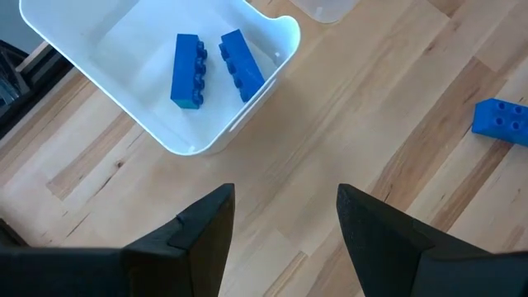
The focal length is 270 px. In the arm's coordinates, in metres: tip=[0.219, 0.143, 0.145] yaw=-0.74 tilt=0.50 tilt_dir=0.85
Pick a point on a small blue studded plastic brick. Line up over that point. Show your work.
Small blue studded plastic brick: at (501, 115)
Where the gripper would land: (278, 195)
Gap right in the picture: about 0.215 m
Gap up in the picture: about 0.074 m
Picture right, in the arm's axes = (cos(yaw), sin(yaw)) = (cos(-0.74), sin(-0.74)) = (0.738, -0.674)
Picture up, in the arm's axes = (-sin(yaw), cos(yaw)) = (0.674, 0.738)
Move = gap right * picture right + gap up * picture up = 0.215 * (0.738, -0.674) + 0.074 * (0.674, 0.738) = (0.209, -0.090) m
Goal = tip + move = (0.219, 0.143) + (0.209, -0.090) = (0.428, 0.053) m
Length of the move = sqrt(0.209^2 + (-0.090)^2) = 0.228 m
Already lined up (within 0.02 m)? 0.228 >= 0.02, so no
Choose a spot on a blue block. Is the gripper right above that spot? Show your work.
Blue block: at (237, 56)
Where the gripper would land: (278, 195)
Gap right in the picture: about -0.039 m
Gap up in the picture: about 0.128 m
Picture right, in the arm's axes = (cos(yaw), sin(yaw)) = (cos(-0.74), sin(-0.74)) = (0.738, -0.674)
Picture up, in the arm's axes = (-sin(yaw), cos(yaw)) = (0.674, 0.738)
Move = gap right * picture right + gap up * picture up = -0.039 * (0.738, -0.674) + 0.128 * (0.674, 0.738) = (0.057, 0.121) m
Goal = tip + move = (0.219, 0.143) + (0.057, 0.121) = (0.276, 0.264) m
Length of the move = sqrt(0.057^2 + 0.121^2) = 0.134 m
Lined up (within 0.02 m)? 0.134 >= 0.02, so no
